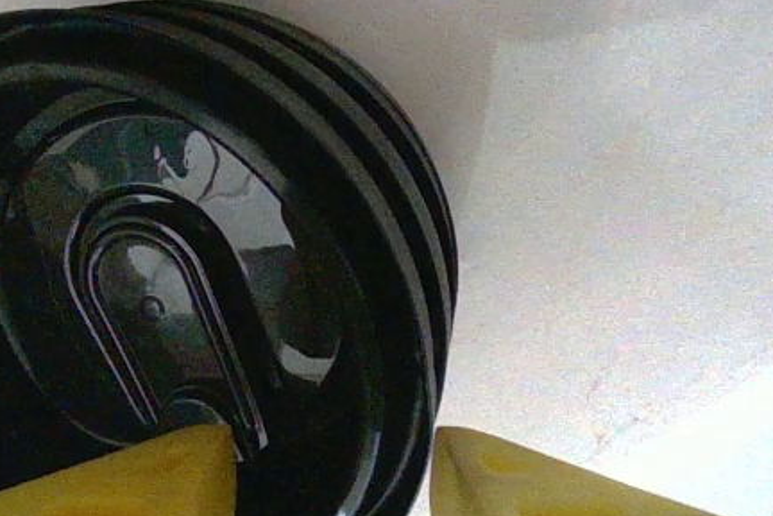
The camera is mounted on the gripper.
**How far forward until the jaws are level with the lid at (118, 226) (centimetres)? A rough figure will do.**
3 cm

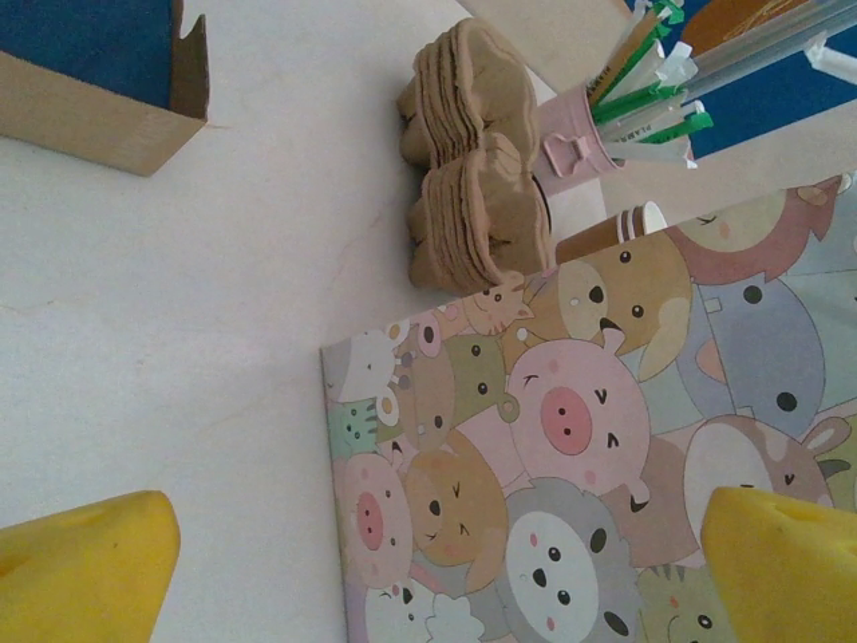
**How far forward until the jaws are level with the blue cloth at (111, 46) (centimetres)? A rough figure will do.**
21 cm

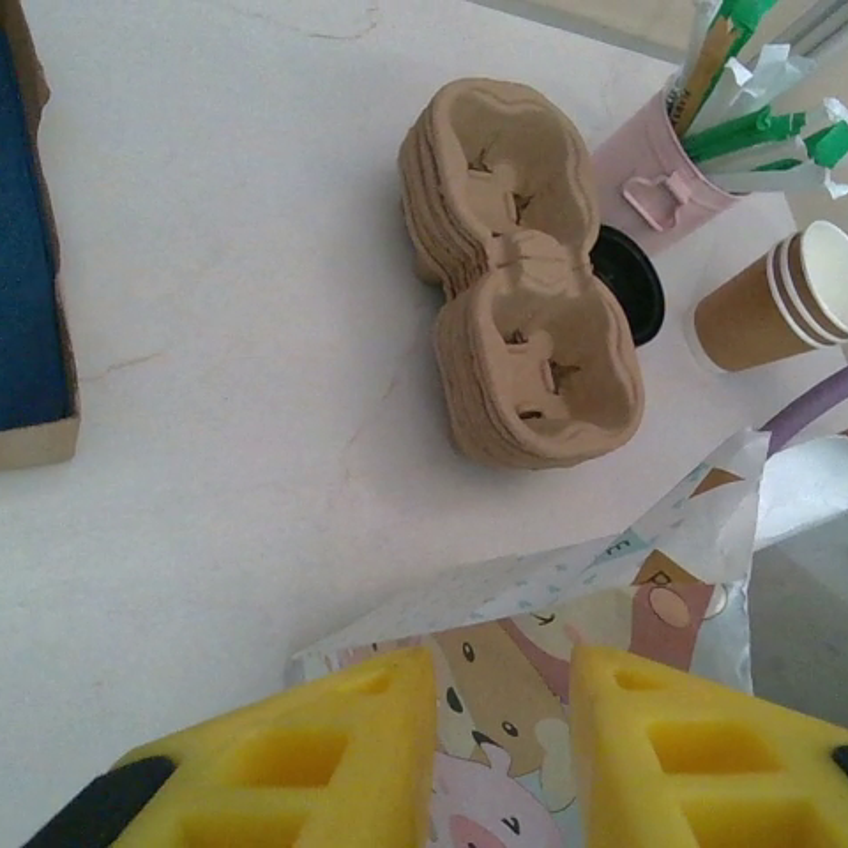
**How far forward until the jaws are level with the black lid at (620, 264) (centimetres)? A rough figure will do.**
42 cm

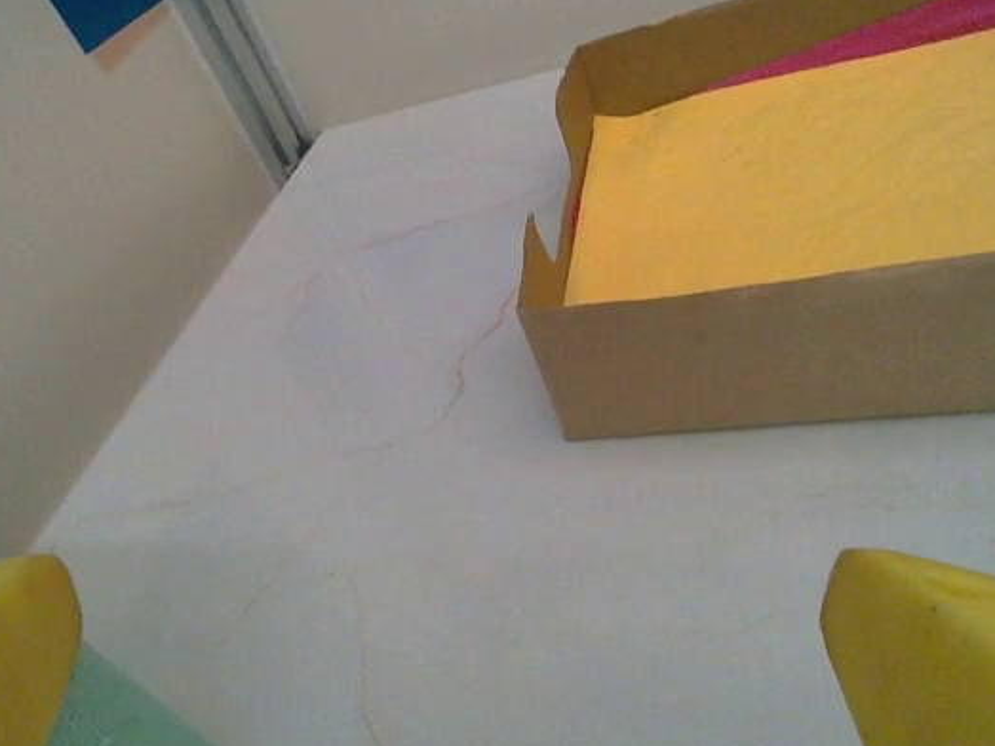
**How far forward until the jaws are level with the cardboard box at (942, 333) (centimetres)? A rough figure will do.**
10 cm

